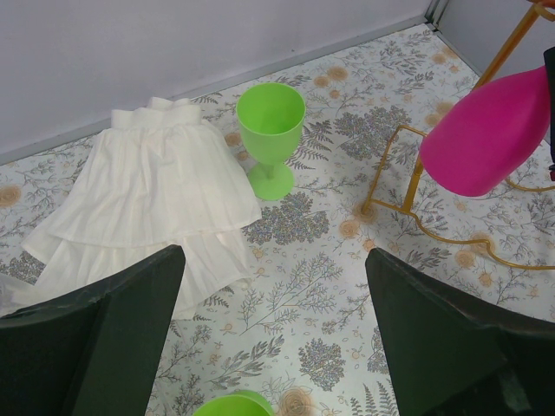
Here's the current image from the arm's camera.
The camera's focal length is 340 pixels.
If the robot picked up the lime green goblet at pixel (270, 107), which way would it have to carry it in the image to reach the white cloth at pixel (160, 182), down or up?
Down.

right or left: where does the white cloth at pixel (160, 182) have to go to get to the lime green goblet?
Right.

